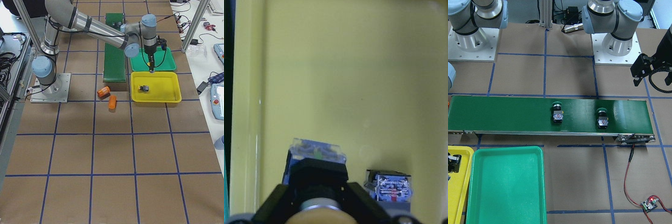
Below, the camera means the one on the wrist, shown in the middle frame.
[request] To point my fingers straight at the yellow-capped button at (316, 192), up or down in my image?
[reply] up
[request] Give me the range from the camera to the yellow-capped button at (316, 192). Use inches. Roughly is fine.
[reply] about 6 inches
